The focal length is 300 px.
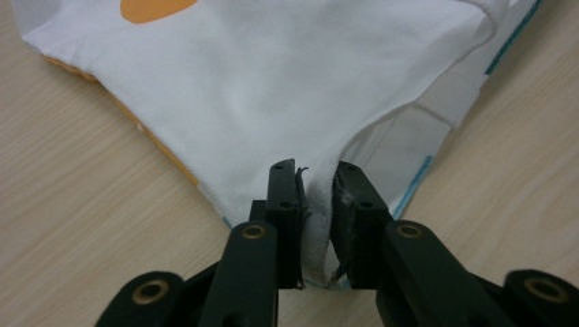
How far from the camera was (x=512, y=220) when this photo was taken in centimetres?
12.3

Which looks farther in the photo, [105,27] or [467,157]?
[105,27]

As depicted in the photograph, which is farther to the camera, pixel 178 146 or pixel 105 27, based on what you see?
pixel 105 27

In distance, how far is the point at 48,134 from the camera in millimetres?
206

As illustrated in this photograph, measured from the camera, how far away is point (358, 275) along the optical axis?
0.078m

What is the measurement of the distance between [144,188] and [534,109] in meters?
0.207

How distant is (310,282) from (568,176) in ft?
0.391

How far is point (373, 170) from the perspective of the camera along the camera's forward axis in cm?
13.1

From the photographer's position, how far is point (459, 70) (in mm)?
156

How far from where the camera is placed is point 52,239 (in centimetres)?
16.3

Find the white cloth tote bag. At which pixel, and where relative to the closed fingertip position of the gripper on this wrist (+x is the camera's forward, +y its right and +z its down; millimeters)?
(273,89), offset (63, -19, -52)

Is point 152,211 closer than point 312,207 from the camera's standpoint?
No

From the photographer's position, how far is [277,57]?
186 millimetres

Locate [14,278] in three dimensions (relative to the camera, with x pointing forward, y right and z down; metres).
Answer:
(0.156, -0.145, 0.061)

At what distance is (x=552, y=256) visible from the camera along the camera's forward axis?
0.114m

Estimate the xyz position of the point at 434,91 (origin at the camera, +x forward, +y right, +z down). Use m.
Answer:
(0.148, 0.073, -0.036)

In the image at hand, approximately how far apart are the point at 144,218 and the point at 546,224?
18.6cm

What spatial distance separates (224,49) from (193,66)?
0.024 meters
